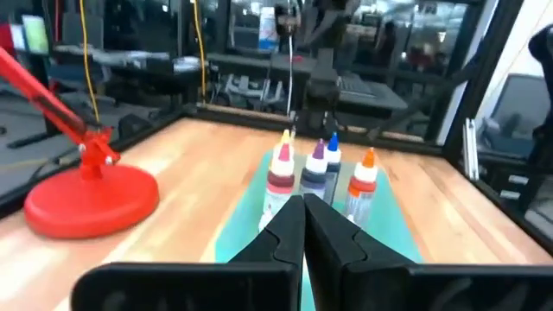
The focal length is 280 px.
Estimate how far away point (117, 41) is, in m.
2.832
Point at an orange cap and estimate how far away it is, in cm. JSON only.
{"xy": [369, 155], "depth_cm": 35.7}
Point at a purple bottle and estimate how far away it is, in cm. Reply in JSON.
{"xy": [314, 172], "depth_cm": 36.3}
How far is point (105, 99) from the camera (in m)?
3.357
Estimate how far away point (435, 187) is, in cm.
56.4
